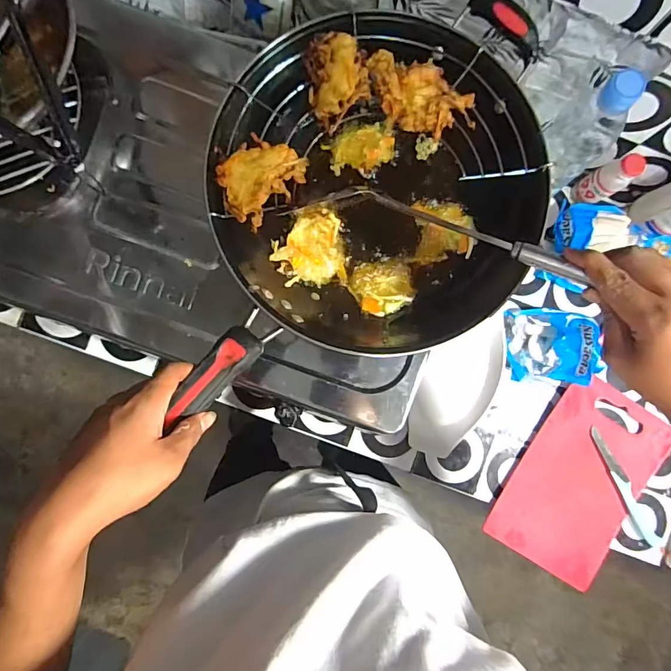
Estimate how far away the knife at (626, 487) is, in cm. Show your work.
Opposite edges: (593, 426), (652, 548)
Actual span parallel to the image plane ≈ 20.2 cm
Apparent span = √((652 − 593)² + (548 − 426)²) = 136 px
Focal length ≈ 430 px
Depth = focal length × actual span / apparent span = 430 × 20.2 / 136 = 63.9 cm
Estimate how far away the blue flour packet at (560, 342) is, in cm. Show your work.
Opposite edges: (505, 346), (602, 346)
Actual span parallel to the image plane ≈ 13.9 cm
Apparent span = 602 − 505 = 97 px
Depth = focal length × actual span / apparent span = 430 × 13.9 / 97 = 61.6 cm
